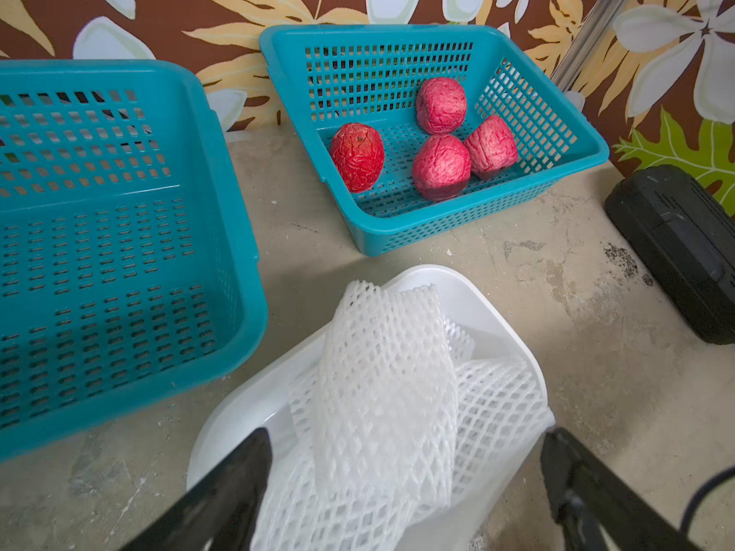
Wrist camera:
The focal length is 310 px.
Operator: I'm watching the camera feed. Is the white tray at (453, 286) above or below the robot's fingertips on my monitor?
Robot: above
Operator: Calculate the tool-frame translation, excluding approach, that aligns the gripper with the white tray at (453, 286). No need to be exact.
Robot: 41 mm to the right and 56 mm down
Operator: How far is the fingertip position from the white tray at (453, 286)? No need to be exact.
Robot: roughly 205 mm
